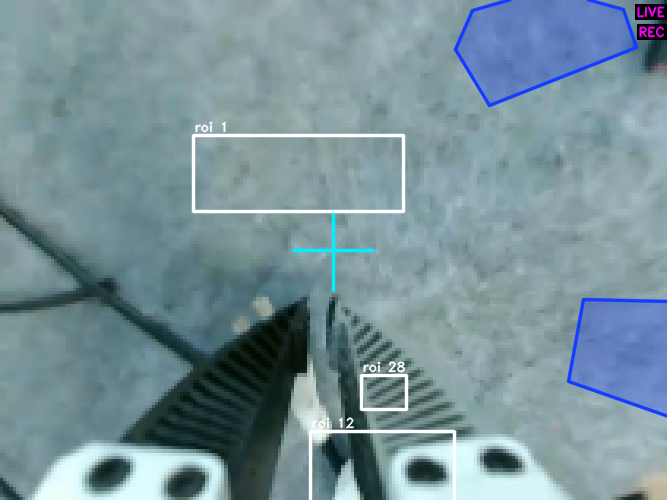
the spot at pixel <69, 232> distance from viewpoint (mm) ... 212
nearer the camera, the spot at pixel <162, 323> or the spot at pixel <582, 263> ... spot at pixel <582, 263>
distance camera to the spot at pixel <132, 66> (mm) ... 159
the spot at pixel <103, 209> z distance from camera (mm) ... 197
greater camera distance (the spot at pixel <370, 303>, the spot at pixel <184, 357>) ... spot at pixel <184, 357>
